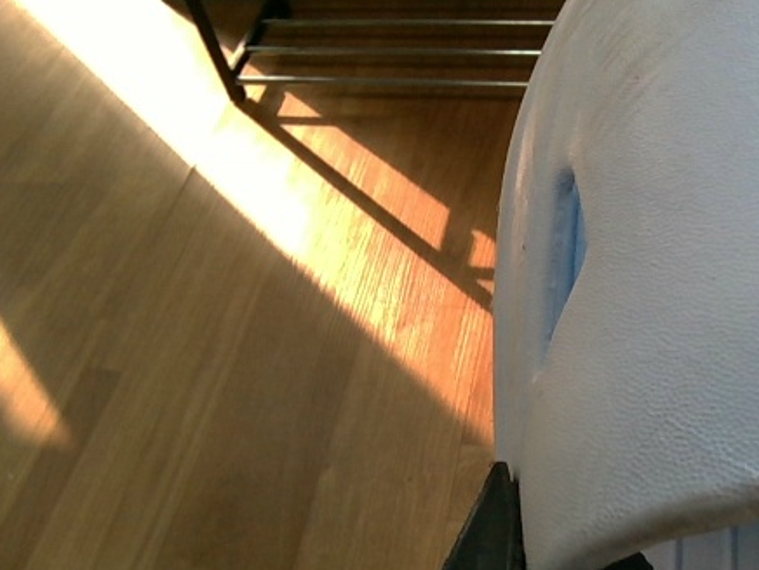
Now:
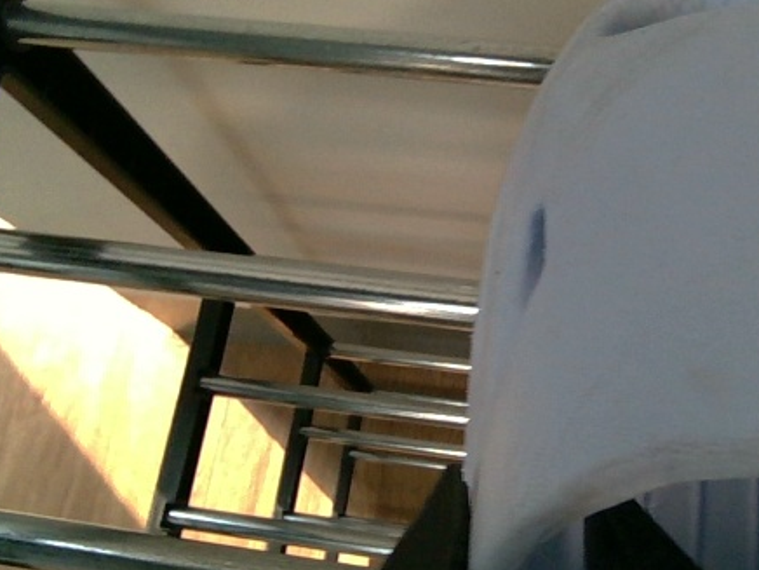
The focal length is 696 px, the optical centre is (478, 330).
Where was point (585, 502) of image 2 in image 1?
on the gripper
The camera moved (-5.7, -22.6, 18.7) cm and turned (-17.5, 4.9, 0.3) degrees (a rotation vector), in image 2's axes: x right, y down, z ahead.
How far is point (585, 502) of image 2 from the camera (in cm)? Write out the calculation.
Match in image 1: it moves with the camera, so can't triangulate
Depth ≈ 7.2 cm
